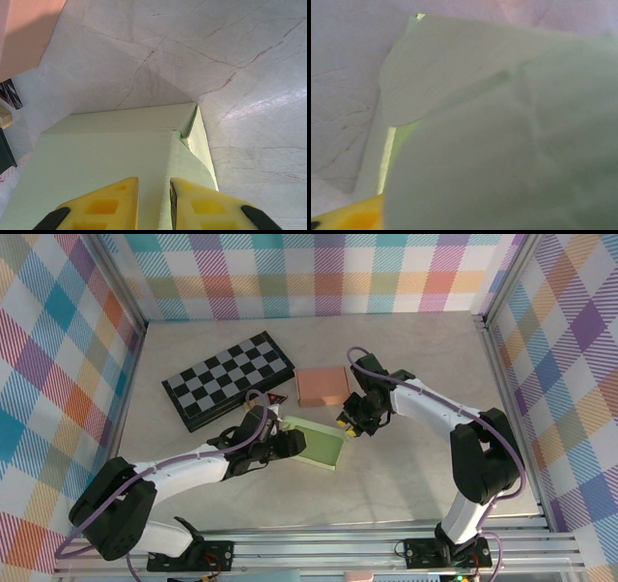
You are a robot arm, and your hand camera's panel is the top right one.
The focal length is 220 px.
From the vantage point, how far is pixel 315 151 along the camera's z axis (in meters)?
0.117

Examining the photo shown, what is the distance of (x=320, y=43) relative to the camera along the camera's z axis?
122 mm

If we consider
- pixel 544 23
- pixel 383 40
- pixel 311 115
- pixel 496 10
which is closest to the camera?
pixel 311 115

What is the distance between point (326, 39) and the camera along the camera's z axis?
123mm

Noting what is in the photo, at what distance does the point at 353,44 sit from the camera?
130 millimetres

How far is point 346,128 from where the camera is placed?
12.5 centimetres

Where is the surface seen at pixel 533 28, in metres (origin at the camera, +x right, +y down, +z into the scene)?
(0.070, -0.088, 0.222)

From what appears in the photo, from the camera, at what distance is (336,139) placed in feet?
0.402

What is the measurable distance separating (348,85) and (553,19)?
8.69 inches

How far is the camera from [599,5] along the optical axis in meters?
0.306

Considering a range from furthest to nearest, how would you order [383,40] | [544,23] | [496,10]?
1. [544,23]
2. [496,10]
3. [383,40]

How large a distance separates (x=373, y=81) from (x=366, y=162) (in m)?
0.048

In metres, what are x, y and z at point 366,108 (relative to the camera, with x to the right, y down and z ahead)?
(-0.058, -0.004, 0.132)

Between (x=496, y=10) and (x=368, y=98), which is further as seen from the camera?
(x=496, y=10)

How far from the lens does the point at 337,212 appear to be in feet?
0.228

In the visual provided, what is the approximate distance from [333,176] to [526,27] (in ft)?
0.663

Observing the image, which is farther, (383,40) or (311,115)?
(383,40)

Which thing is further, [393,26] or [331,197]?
[393,26]

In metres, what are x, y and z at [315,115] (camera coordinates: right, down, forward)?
(-0.079, 0.001, 0.118)

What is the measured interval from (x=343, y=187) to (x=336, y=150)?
0.021 m

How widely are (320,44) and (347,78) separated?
0.022m

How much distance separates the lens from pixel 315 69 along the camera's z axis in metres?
0.120

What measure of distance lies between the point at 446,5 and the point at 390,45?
0.190ft
